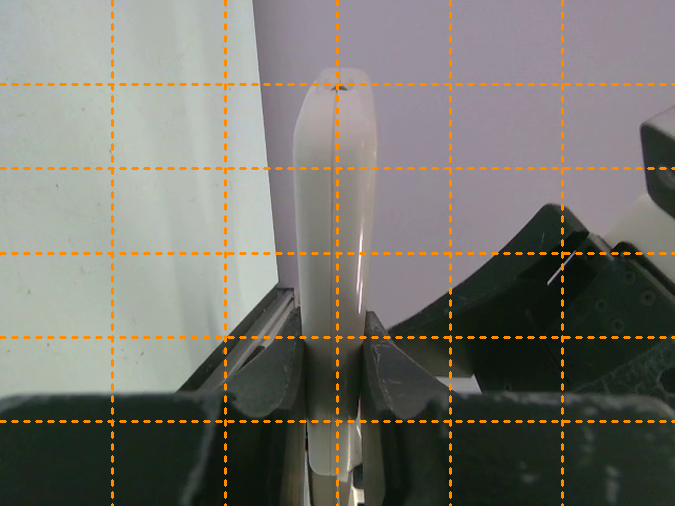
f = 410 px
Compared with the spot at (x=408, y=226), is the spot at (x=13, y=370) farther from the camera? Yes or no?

No

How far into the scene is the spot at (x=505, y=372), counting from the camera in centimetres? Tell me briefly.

20.8 centimetres.

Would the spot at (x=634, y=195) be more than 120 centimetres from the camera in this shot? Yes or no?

No

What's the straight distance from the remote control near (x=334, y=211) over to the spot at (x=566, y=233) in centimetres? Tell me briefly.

They're about 12.8 centimetres apart.

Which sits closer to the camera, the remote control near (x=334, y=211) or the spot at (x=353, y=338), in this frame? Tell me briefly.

The remote control near (x=334, y=211) is in front.

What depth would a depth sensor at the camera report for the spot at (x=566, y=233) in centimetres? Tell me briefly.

Roughly 17.5 centimetres.

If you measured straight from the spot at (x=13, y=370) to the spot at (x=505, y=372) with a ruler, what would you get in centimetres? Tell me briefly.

Just about 25.7 centimetres.

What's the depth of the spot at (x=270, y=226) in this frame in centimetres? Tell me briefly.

The depth is 66.9 centimetres.

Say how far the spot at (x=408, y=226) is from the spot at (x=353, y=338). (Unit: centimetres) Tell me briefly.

The distance is about 61.2 centimetres.

